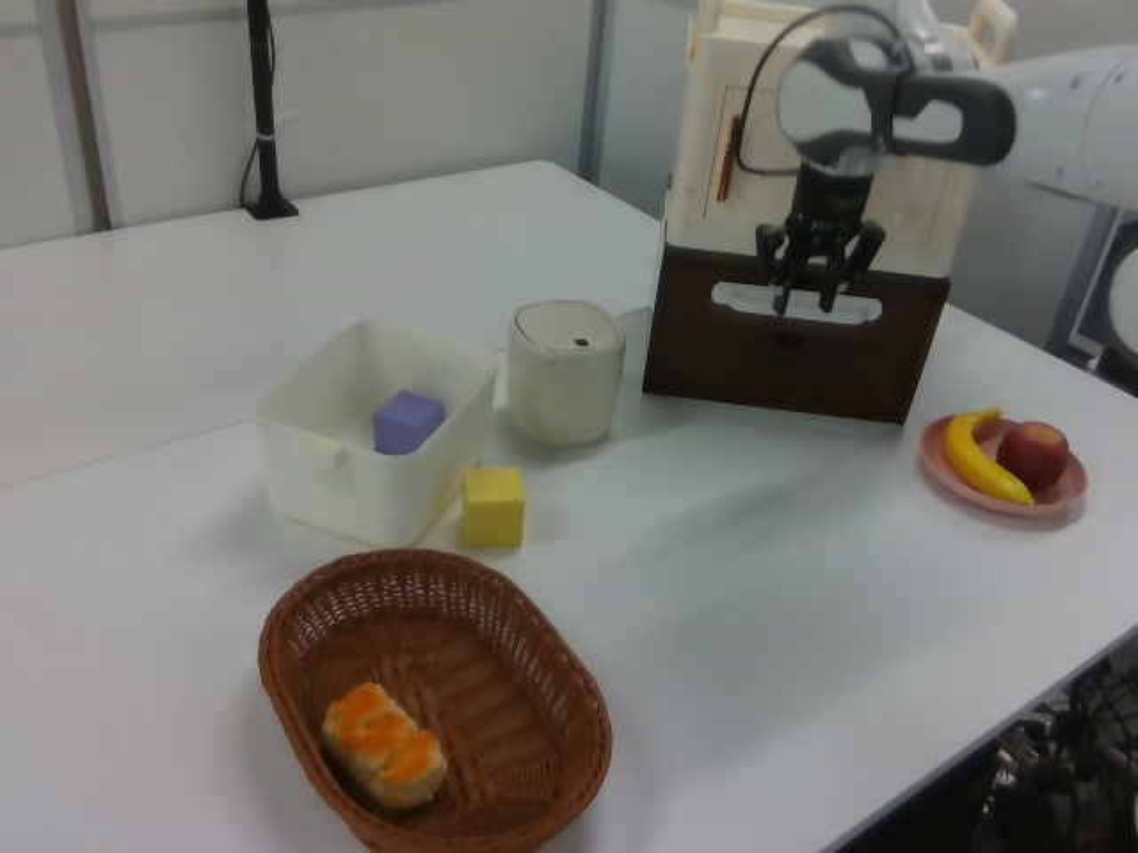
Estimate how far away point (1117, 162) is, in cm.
70.9
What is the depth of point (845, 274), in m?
1.17
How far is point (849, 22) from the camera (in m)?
0.98
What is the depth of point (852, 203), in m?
1.09
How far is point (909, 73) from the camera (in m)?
0.84
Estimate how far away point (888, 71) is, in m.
0.85
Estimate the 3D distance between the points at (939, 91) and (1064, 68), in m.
0.09
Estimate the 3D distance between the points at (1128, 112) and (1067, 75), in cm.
6.5
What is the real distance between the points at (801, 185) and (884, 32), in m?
0.18
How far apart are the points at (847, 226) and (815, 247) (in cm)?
4.1
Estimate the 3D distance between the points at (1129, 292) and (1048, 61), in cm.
21.8
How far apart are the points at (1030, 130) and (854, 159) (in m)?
0.30
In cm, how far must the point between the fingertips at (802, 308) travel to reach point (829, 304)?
2.9
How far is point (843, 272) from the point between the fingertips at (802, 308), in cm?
6.1
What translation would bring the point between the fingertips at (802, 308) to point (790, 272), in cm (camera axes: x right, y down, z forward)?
-2.4, -3.3, -4.9
